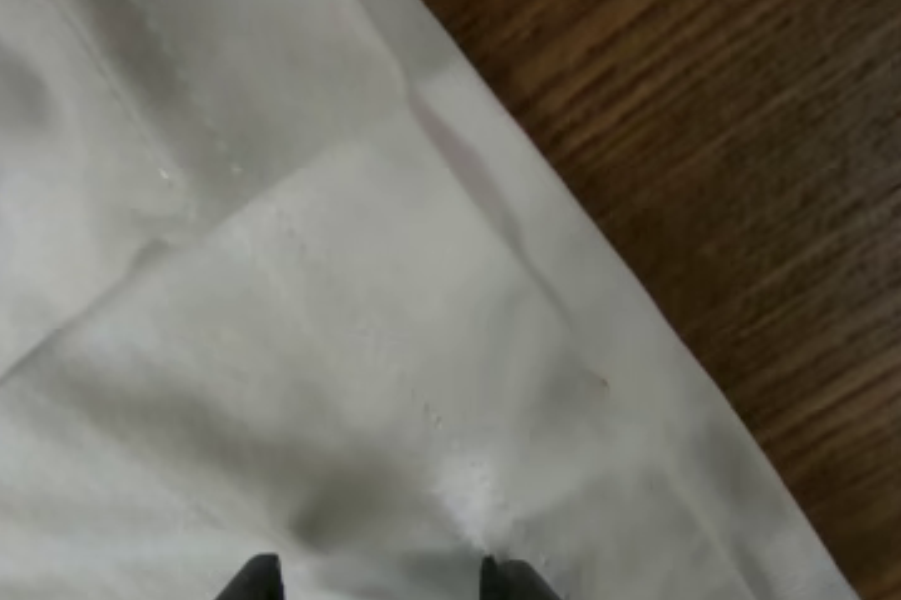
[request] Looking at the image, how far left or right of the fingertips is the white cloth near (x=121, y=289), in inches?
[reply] Left by 1.3 inches.
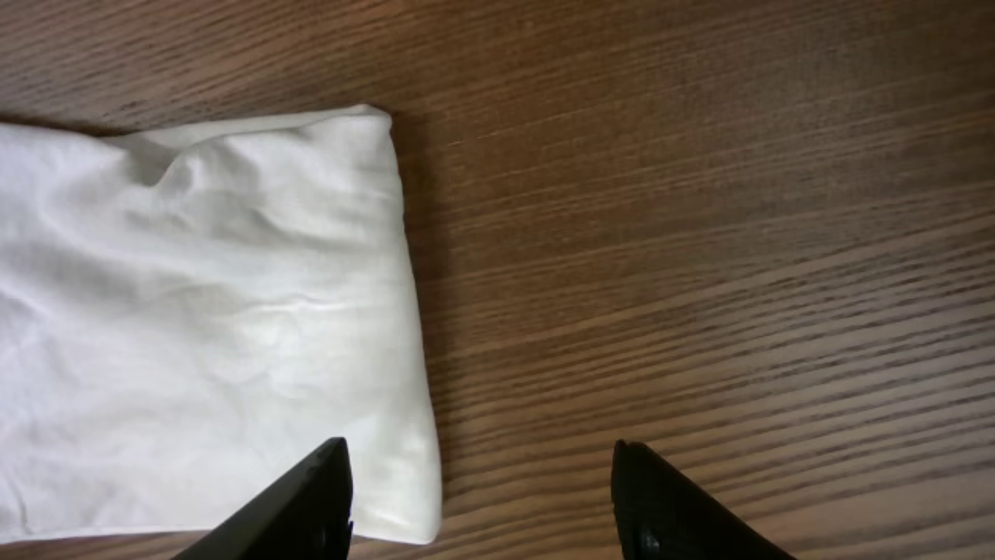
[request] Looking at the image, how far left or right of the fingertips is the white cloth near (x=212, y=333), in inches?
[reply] Left by 4.5 inches.
